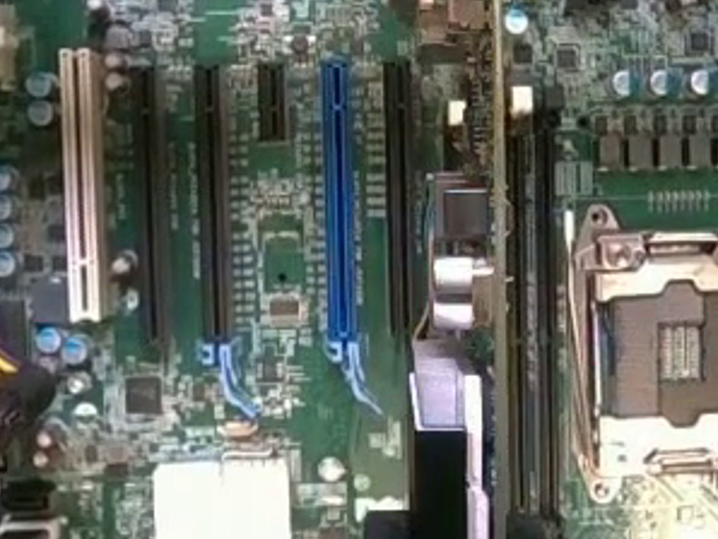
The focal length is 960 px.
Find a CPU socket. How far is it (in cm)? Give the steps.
Position in the image: (678, 323)
Edge pixels: (678, 233), (681, 471)
Span in the image = √((681 - 678)² + (471 - 233)²) = 238 px
True span ≈ 8.2 cm
Depth = focal length · true span / span in the image = 960 · 8.2 / 238 = 33.1 cm
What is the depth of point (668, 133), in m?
0.32
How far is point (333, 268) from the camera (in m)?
0.31
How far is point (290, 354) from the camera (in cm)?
31.7
